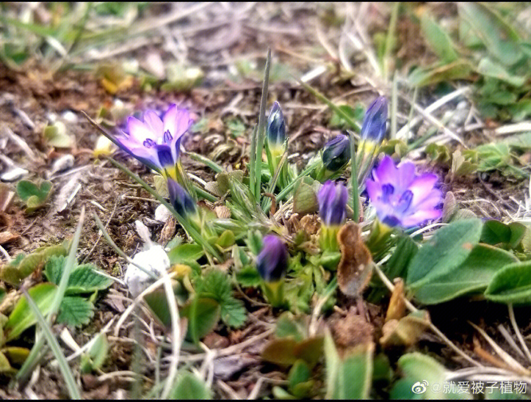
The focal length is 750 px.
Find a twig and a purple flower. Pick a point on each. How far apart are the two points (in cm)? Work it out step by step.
Twig: at (430, 323), depth: about 16.2 cm
Purple flower: at (403, 194), depth: about 16.4 cm
Gap across the image: about 2.9 cm
Depth gap = 16.4 - 16.2 = 0.2 cm
Total distance = sqrt(gap across the image^2 + depth gap^2) = sqrt(2.9^2 + 0.2^2) = 2.9 cm
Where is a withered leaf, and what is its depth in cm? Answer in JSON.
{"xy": [353, 261], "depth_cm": 16.5}
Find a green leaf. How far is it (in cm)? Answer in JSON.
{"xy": [464, 275], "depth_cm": 16.8}
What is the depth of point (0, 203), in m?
0.20
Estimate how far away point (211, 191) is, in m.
0.20
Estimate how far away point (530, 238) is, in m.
0.18
